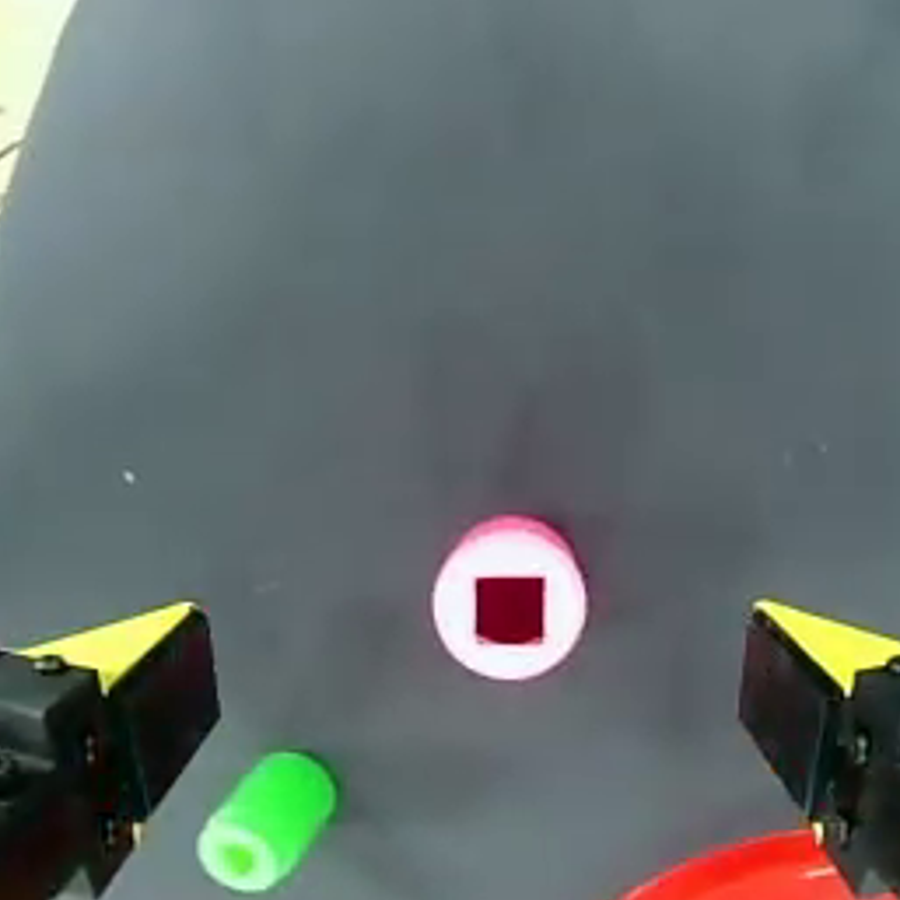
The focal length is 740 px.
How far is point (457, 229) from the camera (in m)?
0.235
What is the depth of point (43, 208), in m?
0.247
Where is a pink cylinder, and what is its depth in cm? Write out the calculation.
Location: (513, 590)
Edges: (435, 597), (586, 597)
Apparent size = 586 - 435 = 151 px
True size ≈ 3.4 cm
Distance from the camera = focal length · true size / apparent size = 740 · 3.4 / 151 = 16.7 cm
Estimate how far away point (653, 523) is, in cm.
21.5
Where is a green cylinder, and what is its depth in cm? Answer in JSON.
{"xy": [253, 838], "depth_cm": 15.2}
